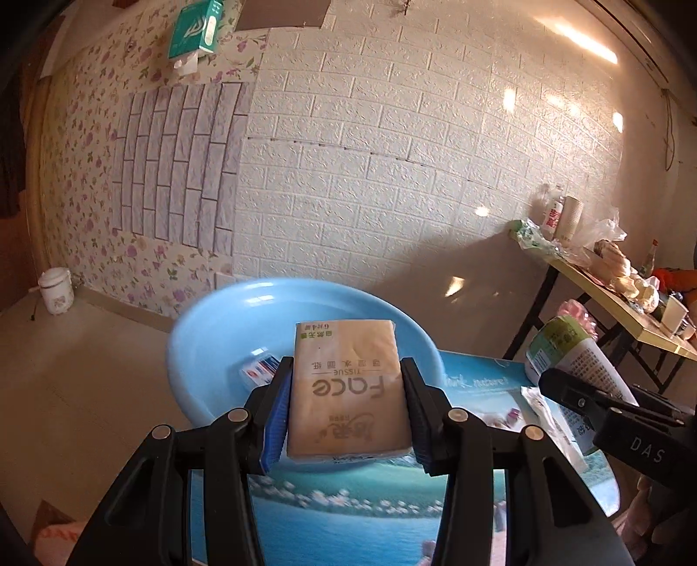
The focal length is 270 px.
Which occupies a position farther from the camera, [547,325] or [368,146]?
[368,146]

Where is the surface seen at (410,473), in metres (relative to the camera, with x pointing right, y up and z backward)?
(0.062, -0.178, -0.221)

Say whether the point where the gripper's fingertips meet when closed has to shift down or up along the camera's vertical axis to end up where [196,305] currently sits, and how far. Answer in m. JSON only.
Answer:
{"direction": "up", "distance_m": 0.024}

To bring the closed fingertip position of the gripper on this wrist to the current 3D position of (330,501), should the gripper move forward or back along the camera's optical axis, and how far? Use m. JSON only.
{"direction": "forward", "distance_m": 0.052}

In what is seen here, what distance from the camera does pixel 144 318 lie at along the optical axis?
1023mm

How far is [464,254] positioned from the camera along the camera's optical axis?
0.807 meters

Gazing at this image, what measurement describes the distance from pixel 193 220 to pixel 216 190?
149 millimetres

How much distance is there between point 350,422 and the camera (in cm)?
9.0

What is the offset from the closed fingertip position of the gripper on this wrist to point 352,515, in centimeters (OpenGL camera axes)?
(0.4, -15.4, -4.2)

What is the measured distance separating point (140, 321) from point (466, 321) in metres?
1.466

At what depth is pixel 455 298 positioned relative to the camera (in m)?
0.880

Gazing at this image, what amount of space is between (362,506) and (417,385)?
177mm

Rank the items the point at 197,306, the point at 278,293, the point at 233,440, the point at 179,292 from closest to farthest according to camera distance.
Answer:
the point at 233,440 → the point at 197,306 → the point at 278,293 → the point at 179,292

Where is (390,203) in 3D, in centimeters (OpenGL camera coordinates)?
(12.7, 27.2, -75.3)

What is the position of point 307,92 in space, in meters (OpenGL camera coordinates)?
(-0.116, 0.587, -0.604)

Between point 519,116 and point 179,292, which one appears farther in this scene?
point 179,292

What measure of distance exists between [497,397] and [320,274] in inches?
25.92

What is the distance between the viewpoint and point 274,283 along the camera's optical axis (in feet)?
1.069

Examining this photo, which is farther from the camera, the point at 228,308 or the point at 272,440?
the point at 228,308

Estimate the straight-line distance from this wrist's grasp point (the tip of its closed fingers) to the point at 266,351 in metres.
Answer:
0.218

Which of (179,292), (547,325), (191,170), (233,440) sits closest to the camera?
(233,440)

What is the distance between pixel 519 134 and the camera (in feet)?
1.968

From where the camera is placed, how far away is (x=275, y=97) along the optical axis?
2.008 ft

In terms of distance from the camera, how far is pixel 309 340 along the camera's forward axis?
113mm

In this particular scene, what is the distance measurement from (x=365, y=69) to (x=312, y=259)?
62.5cm

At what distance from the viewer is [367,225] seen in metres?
0.789

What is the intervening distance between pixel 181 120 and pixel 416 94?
0.764 metres
